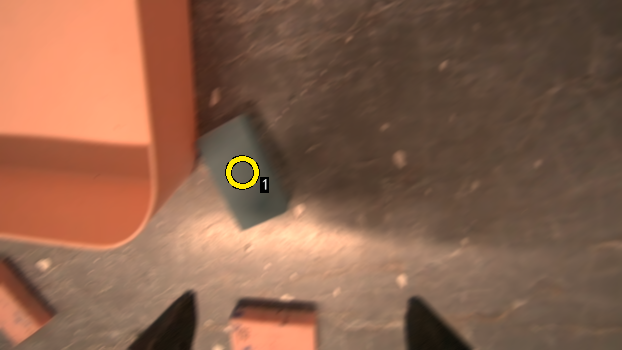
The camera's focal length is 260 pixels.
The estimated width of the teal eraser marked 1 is 2.6 centimeters.
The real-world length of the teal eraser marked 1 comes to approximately 4.4 centimeters.
